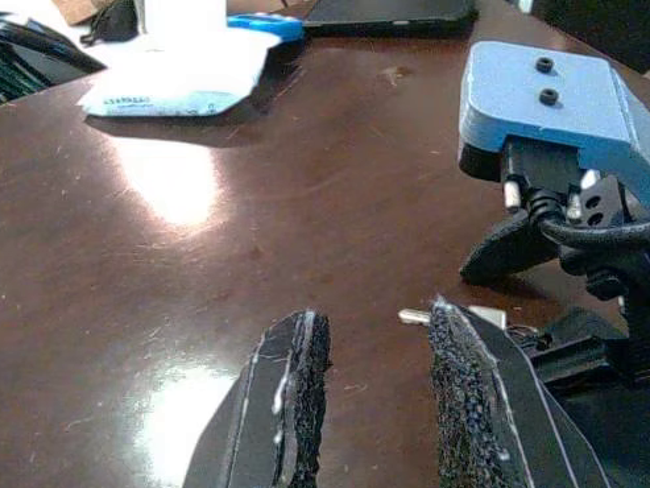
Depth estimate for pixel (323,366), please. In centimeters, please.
roughly 10.4cm
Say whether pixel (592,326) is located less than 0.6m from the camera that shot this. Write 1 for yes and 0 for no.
1
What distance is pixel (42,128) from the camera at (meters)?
roughly 0.477m
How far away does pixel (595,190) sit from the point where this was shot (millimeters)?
roughly 225mm
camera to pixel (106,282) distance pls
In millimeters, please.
roughly 329mm
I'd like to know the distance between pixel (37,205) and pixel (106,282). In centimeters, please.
roughly 11.9cm
